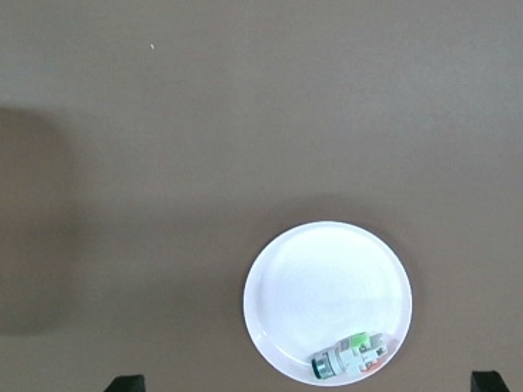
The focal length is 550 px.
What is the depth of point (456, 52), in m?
0.596
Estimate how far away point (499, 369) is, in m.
0.625
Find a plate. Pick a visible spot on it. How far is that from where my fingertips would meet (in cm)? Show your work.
Where the fingertips would meet: pixel (308, 384), depth ≈ 16.4 cm
Plate: pixel (328, 281), depth ≈ 61.5 cm
Ahead = object depth - fingertip depth = 61.5 - 16.4 = 45.1 cm
Right of the fingertips ≈ -0.8 cm
Down from the fingertips ≈ 5.0 cm
Distance = √(ahead² + right² + down²) = √(45.1² + (-0.8)² + 5.0²) = 45.4 cm
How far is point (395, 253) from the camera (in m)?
0.615
